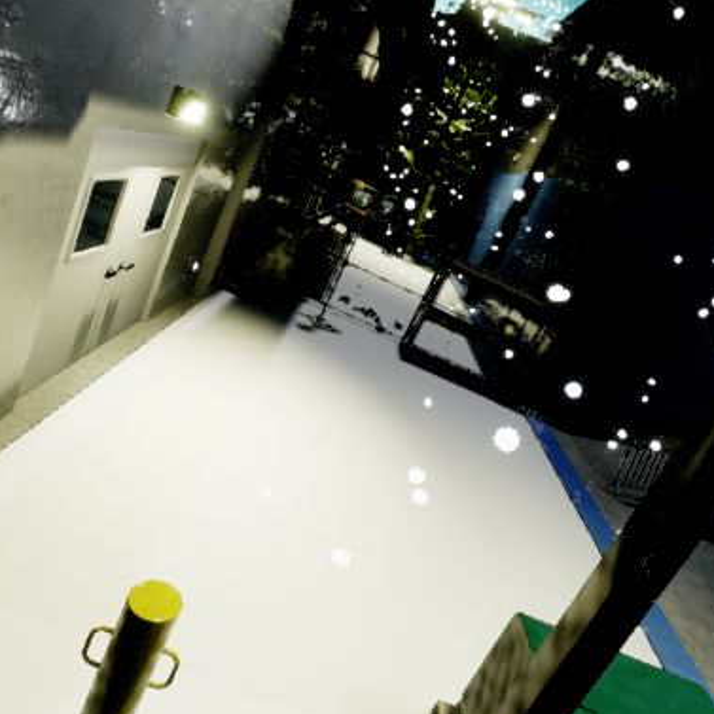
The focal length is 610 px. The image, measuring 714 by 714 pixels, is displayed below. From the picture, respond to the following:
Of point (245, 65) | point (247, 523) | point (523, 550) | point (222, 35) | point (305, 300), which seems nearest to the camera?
point (247, 523)

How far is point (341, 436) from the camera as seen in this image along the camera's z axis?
7.63 m

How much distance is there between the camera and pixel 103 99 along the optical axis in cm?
442

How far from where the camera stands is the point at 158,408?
6384 millimetres

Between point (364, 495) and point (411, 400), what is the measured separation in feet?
11.9

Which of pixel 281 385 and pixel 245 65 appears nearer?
pixel 245 65

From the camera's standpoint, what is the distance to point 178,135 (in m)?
6.25

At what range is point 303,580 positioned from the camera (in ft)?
16.1

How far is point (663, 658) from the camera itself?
6095 mm

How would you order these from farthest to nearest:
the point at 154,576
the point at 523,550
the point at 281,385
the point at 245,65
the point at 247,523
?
the point at 281,385 → the point at 245,65 → the point at 523,550 → the point at 247,523 → the point at 154,576

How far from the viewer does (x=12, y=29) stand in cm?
319

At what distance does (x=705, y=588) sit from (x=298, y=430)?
599 centimetres

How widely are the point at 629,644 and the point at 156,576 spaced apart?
4.79m

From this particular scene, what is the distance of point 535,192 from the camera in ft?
67.9

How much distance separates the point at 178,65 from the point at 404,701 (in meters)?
5.51

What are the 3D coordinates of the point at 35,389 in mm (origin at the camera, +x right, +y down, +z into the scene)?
(-2965, 300, 5700)

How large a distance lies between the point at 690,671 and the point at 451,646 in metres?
3.00

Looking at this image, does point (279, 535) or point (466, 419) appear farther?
point (466, 419)

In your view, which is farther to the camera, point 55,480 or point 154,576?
point 55,480

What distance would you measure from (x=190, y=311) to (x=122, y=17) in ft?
18.0

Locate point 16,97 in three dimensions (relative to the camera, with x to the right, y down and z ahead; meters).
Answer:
(-1.90, -1.45, 3.46)

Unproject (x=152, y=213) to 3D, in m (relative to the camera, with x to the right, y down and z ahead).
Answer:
(-2.26, -1.60, 6.82)

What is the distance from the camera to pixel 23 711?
9.85ft
